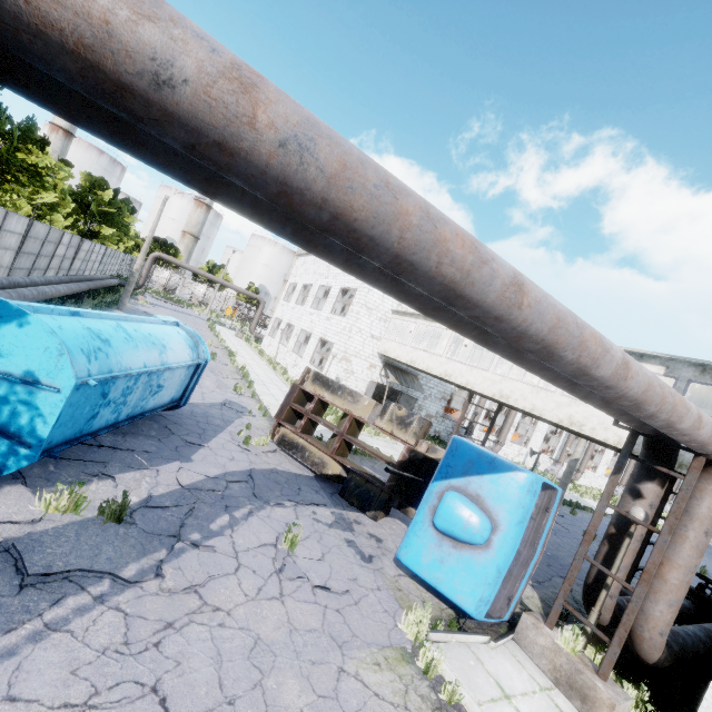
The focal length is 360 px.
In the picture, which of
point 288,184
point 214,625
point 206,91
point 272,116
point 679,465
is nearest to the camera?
point 206,91

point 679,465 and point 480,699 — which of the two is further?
point 679,465

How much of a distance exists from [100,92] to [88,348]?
549 cm

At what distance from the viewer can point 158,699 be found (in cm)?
370

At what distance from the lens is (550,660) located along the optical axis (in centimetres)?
654

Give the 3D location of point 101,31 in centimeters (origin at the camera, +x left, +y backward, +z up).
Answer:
(112, -156, 142)

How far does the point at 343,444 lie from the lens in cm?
1092

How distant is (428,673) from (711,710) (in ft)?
14.1

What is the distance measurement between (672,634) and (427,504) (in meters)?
5.74

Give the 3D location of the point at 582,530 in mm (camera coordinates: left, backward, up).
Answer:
(-11964, -18812, -9200)

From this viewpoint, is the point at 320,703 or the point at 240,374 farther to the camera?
the point at 240,374

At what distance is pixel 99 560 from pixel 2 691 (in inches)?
68.1

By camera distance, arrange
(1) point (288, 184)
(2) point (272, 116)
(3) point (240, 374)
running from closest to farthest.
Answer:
(2) point (272, 116) → (1) point (288, 184) → (3) point (240, 374)

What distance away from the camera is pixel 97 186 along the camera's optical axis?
3725 cm

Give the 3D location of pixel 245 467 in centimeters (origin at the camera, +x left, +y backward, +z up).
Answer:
(301, -967, -304)

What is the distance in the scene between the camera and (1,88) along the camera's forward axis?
52.5 feet

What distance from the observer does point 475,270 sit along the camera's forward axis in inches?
108

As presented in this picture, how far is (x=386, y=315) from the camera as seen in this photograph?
2389 cm

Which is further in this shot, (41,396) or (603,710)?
(603,710)

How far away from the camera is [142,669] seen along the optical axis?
391cm

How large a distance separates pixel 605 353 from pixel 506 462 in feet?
12.5

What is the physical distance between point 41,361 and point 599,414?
14279 mm

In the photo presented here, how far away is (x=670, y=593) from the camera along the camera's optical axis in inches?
252
